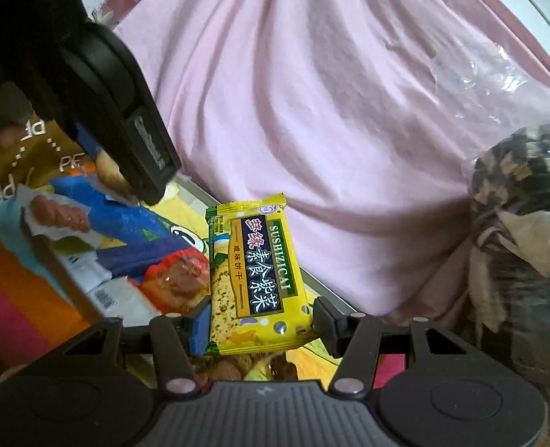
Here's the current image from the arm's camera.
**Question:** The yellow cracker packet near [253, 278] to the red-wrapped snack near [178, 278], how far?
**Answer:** Straight line: 0.122 m.

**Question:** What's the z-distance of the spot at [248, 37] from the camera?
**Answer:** I'd say 0.430 m.

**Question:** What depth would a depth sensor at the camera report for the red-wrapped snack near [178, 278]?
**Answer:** About 0.232 m from the camera.

